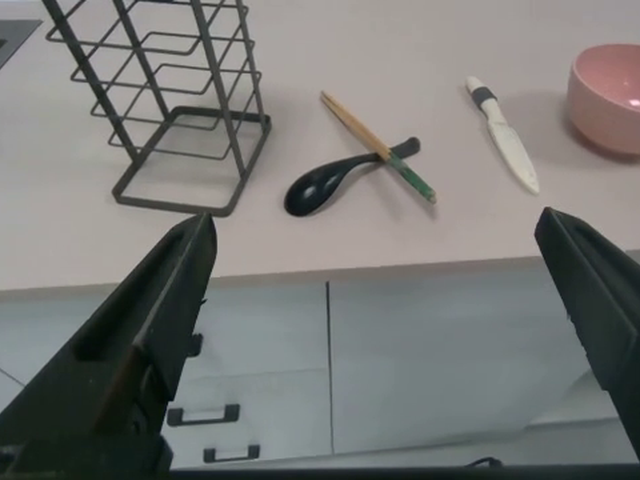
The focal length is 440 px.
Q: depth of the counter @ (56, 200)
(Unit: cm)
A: 43.7 cm
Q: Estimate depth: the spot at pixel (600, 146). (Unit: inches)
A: 19.2 in
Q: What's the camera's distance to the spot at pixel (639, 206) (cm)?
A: 42.2 cm
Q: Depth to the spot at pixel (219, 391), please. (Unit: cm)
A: 63.5 cm
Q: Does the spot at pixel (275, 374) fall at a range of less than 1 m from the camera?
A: Yes
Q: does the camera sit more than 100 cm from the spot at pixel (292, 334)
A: No
